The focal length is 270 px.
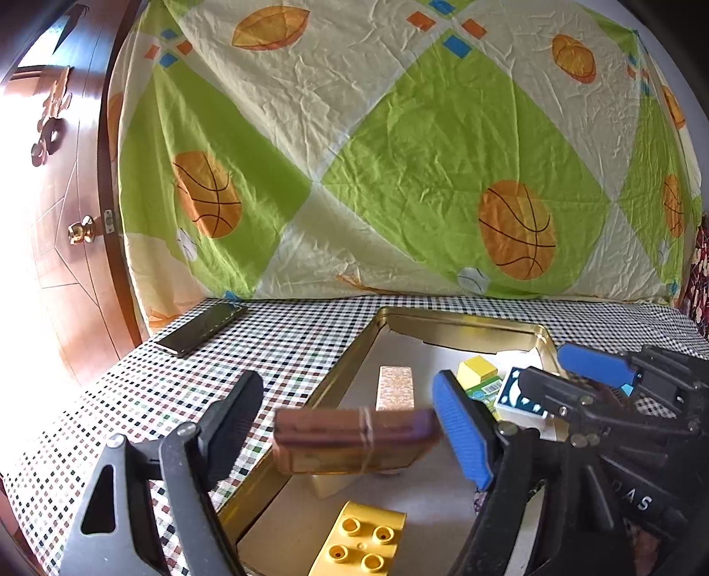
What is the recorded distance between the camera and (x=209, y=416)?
0.076 metres

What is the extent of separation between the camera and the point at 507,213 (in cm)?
34.6

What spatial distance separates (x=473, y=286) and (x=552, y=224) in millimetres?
182

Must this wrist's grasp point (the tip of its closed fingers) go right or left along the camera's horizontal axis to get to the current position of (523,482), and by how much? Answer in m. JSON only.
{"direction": "right", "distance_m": 0.044}

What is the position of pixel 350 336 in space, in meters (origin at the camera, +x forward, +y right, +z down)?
(0.353, 0.005, 0.045)

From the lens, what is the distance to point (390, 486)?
14.9cm

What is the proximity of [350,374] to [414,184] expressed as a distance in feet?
0.902

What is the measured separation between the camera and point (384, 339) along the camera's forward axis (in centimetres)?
30.8

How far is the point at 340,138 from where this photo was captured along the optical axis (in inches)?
13.25

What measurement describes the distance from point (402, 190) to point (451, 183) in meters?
0.073

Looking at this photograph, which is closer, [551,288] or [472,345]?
[472,345]

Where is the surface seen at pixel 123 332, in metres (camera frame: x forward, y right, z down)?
(0.497, -0.547, 0.073)

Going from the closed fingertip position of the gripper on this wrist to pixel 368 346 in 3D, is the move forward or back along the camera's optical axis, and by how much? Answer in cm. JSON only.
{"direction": "forward", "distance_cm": 15.7}

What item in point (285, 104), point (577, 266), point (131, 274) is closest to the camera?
point (285, 104)

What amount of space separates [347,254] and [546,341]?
314mm

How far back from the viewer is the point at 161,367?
28.5 centimetres

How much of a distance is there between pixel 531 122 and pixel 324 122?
0.328 m

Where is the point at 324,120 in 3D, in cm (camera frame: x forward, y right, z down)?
(32.7, -3.2, -26.3)

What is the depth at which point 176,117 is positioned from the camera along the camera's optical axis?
12.87 inches

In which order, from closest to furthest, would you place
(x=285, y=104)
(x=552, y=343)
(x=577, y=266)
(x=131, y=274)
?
(x=552, y=343) < (x=285, y=104) < (x=577, y=266) < (x=131, y=274)

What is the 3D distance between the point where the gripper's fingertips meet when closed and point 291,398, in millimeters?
139

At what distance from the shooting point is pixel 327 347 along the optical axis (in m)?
0.330

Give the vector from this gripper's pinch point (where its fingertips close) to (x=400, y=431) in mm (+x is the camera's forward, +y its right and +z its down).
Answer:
(-33, 22, 16)

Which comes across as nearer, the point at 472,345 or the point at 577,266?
the point at 472,345

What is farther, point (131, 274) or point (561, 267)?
point (131, 274)

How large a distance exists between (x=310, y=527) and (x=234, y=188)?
0.448 meters

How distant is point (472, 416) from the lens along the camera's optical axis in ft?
0.252
